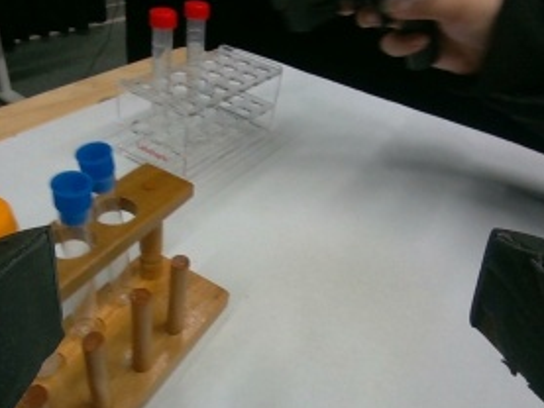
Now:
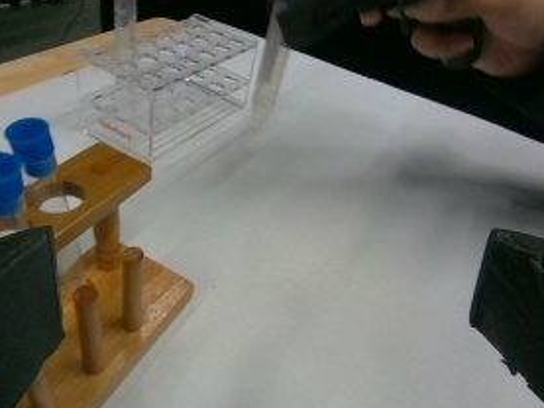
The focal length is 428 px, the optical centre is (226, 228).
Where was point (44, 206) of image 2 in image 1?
[101, 219]
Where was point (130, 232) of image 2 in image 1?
[171, 245]
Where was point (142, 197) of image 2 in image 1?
[177, 213]
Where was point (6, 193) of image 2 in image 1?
[77, 206]
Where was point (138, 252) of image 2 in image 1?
[184, 259]
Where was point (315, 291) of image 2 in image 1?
[341, 300]
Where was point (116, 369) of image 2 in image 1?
[162, 368]
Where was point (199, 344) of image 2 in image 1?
[235, 347]
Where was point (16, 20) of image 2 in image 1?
[45, 50]
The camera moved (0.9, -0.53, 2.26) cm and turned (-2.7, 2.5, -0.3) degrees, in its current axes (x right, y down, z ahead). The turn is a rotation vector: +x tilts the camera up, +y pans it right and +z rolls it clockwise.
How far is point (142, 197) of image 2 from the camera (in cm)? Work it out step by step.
Same point in image 1: (177, 213)
Lens distortion: small
Corrected for the turn = (177, 213) rotated by (2.7, -2.5, 0.3) degrees = (158, 192)
Shift in x = 158 − 142 = 16 px
Pixels from centre = 158 − 226 = -68 px
Depth = (focal length × move right − pixels from centre × move ahead) / shift = (428 × 0.9 − (-68) × 2.26) / 16 = (385.2 − (-153.68)) / 16 = 538.88 / 16 = 33.7 cm
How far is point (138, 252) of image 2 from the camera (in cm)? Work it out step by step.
Same point in image 1: (184, 259)
Lens distortion: small
Corrected for the turn = (184, 259) rotated by (2.7, -2.5, 0.3) degrees = (165, 239)
Shift in x = 165 − 138 = 27 px
Pixels from centre = 165 − 226 = -61 px
Depth = (focal length × move right − pixels from centre × move ahead) / shift = (428 × 0.9 − (-61) × 2.26) / 27 = (385.2 − (-137.86)) / 27 = 523.06 / 27 = 19.4 cm
